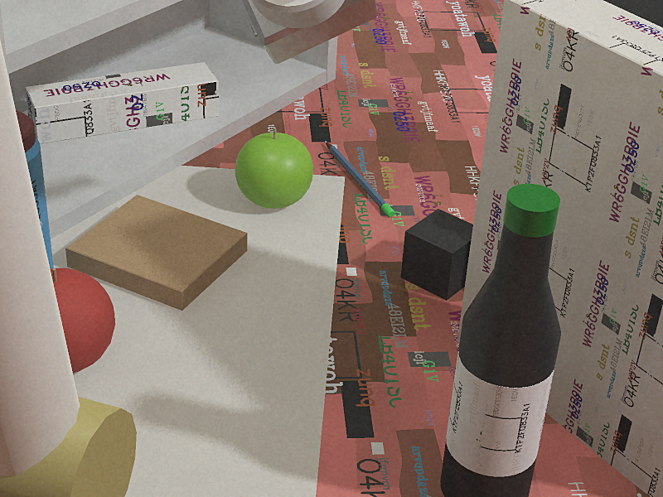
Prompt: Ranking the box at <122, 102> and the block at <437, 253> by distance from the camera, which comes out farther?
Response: box

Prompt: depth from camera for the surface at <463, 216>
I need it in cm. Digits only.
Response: 106.6

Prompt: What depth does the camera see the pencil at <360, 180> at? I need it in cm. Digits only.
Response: 109.7

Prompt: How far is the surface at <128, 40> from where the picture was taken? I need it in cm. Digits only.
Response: 124.2

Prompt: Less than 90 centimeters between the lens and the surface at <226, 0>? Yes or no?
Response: No

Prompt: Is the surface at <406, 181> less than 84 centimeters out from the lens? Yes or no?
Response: No

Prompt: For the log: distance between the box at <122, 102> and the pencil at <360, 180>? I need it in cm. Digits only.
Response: 24.1

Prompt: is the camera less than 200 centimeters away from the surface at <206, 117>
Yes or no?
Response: Yes

